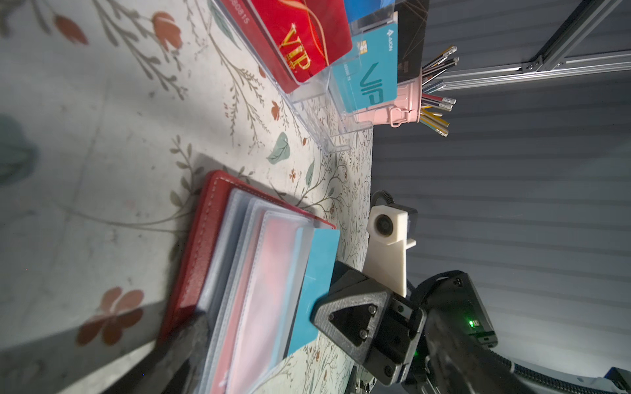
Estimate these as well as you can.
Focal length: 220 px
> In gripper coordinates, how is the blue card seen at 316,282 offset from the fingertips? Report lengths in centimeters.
In gripper coordinates, the offset from the fingertips to the blue card seen at 316,282 is 0.2 centimeters right, 4.4 centimeters down and 6.4 centimeters forward.
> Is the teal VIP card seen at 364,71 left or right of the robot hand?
In the photo, the teal VIP card seen at 364,71 is found to the right of the gripper.
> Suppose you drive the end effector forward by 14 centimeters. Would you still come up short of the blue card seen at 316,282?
no
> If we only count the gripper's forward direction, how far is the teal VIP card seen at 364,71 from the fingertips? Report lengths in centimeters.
Moving straight along its axis, the tool tip reaches the level of the teal VIP card seen at 364,71 after 16.1 centimeters.
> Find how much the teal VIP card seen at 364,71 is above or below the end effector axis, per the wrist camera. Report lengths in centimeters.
Aligning the fingers with the teal VIP card seen at 364,71, as seen in the wrist camera, takes a vertical move of 9.3 centimeters up.
